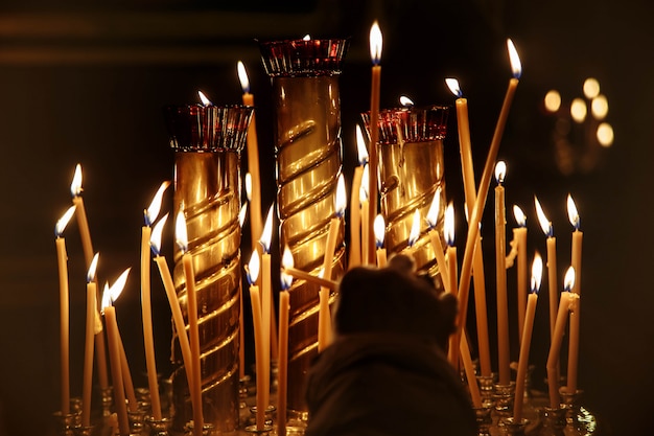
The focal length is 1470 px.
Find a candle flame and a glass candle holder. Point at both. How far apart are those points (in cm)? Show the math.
Candle flame: at (267, 231), depth ~ 107.6 cm
Glass candle holder: at (304, 183), depth ~ 116.0 cm
Difference across the image ~ 4.5 cm
Depth difference = 116.0 - 107.6 = 8.4 cm
Distance = sqrt(difference across the image**2 + depth difference**2) = sqrt(4.5**2 + 8.4**2) = 9.5 cm
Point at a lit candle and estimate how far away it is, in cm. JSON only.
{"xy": [487, 182], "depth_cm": 106.7}
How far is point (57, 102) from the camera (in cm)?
150.7
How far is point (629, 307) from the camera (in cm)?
153.6
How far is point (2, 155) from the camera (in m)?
1.50
